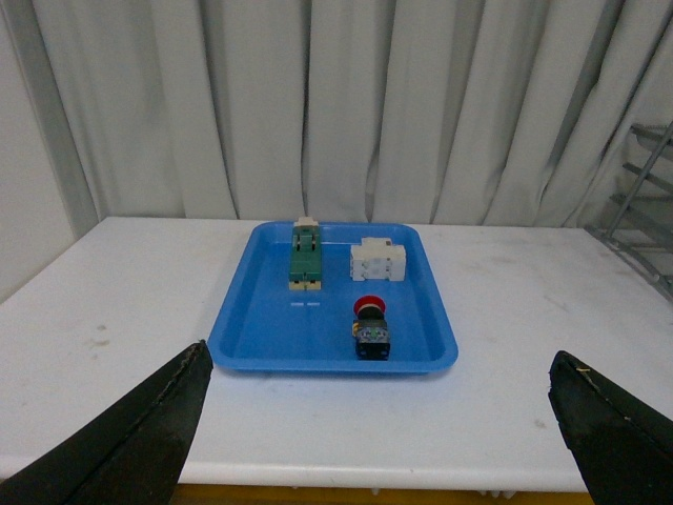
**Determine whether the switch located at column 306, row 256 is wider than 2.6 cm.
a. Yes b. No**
a.

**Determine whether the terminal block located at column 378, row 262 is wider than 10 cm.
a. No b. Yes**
a.

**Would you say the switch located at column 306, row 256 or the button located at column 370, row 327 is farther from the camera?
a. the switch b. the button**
a.

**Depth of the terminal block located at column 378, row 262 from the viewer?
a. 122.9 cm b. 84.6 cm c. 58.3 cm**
c.

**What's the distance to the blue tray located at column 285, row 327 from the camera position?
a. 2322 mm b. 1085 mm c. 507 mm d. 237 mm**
c.

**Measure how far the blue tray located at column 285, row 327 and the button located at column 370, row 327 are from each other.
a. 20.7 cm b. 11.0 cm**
b.

